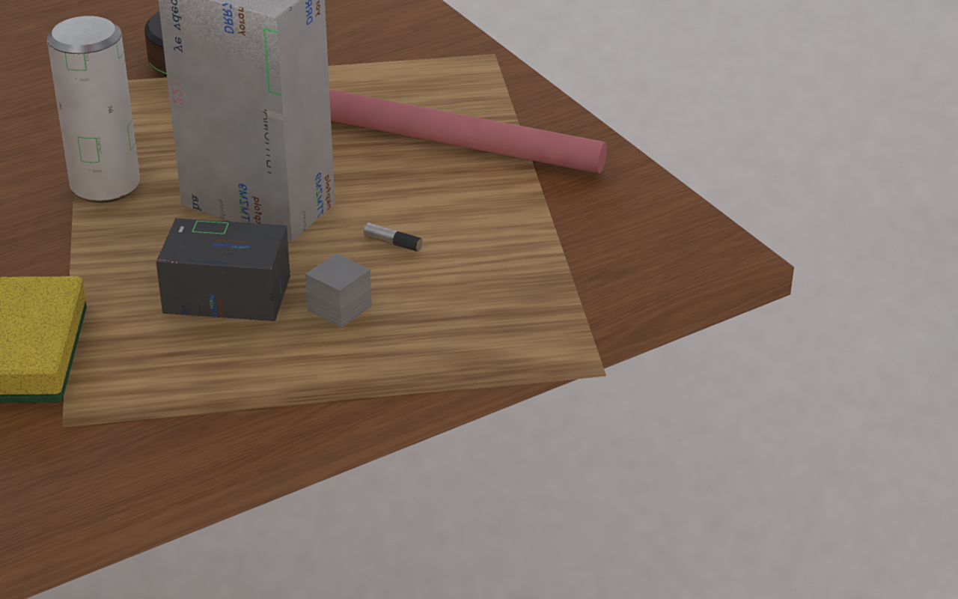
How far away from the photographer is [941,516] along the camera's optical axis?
2.37 metres

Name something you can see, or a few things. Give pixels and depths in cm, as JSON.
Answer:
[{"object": "box", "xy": [224, 269], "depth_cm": 119.3}, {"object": "battery", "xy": [393, 236], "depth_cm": 128.4}]

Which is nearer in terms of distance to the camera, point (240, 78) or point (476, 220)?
point (240, 78)

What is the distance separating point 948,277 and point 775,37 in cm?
82.7

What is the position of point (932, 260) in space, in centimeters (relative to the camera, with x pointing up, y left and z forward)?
(6.4, -73.7, 285.7)

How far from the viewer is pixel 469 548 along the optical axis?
7.603ft

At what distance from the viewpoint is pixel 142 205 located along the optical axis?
1332mm

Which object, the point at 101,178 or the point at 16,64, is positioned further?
the point at 16,64

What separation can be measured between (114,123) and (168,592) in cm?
108.6

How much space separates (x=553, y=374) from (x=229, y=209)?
0.30m

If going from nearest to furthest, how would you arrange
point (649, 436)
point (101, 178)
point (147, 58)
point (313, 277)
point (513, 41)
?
point (313, 277), point (101, 178), point (147, 58), point (649, 436), point (513, 41)

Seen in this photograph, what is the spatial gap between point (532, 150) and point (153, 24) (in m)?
0.36

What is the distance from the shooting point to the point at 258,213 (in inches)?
50.94

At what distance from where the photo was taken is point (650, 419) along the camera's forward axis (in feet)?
8.30

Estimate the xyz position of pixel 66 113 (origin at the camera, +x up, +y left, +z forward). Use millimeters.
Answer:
(136, 302, 1289)

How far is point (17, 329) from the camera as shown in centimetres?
116.3

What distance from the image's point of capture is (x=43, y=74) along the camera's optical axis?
149.6cm

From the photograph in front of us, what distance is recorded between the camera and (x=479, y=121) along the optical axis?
1385 millimetres
